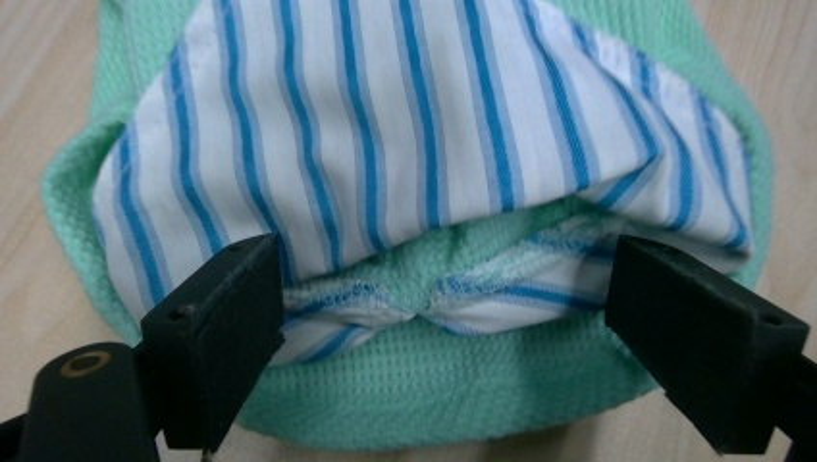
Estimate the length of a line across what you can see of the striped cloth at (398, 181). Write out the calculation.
True span ~ 14.1 cm
Opposite edges: (97, 181), (746, 181)
Apparent span = 746 - 97 = 649 px
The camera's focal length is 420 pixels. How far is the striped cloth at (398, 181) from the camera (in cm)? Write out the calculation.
Distance from the camera = focal length * true span / apparent span = 420 * 14.1 / 649 = 9.1 cm
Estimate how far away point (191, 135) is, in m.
0.09
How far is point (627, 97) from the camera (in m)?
0.08
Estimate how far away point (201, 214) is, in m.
0.09
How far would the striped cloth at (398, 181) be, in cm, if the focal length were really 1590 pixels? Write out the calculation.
Distance from the camera = focal length * true span / apparent span = 1590 * 14.1 / 649 = 34.5 cm
